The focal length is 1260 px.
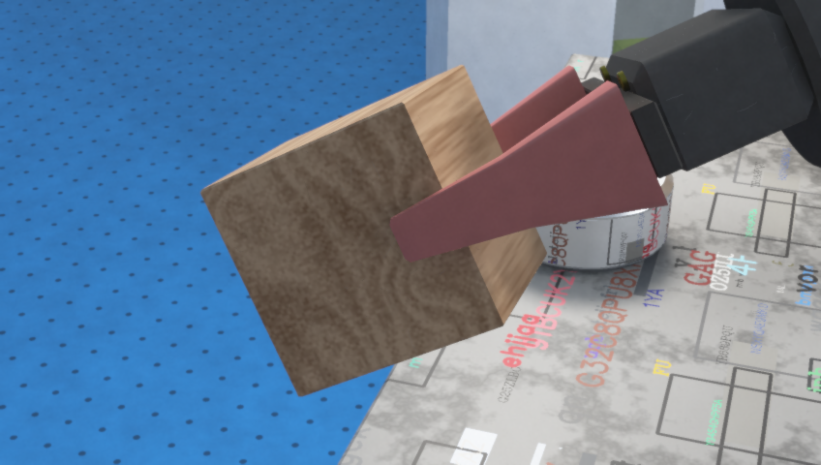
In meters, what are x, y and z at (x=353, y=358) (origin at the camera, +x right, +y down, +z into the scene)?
(-0.014, 0.031, 0.306)

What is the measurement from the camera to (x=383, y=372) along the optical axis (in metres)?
2.043

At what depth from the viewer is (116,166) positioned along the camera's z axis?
8.766 ft

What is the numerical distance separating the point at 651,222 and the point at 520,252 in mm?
268

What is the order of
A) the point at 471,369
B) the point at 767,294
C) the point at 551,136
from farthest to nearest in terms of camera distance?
the point at 767,294 → the point at 471,369 → the point at 551,136

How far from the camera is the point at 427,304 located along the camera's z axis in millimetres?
297

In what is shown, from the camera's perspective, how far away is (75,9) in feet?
11.459

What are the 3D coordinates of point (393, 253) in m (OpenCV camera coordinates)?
(-0.004, 0.005, 0.296)

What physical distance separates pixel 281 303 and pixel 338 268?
0.018 m

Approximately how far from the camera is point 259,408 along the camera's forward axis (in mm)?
1962

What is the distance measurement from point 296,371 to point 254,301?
0.80 inches

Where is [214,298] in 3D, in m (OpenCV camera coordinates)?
(-0.346, 0.117, 2.230)

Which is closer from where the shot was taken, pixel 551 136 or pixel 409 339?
pixel 551 136

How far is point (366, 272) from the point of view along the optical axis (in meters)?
0.299

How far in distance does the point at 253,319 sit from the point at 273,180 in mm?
1898

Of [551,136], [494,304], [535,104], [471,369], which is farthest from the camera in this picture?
[471,369]

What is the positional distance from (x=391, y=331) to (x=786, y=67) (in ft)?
0.359

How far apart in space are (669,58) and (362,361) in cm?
10.2

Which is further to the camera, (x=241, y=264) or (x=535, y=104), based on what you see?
(x=535, y=104)

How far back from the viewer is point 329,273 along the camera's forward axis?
0.990ft

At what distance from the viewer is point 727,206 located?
0.640 metres

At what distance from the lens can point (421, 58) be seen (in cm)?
319.3
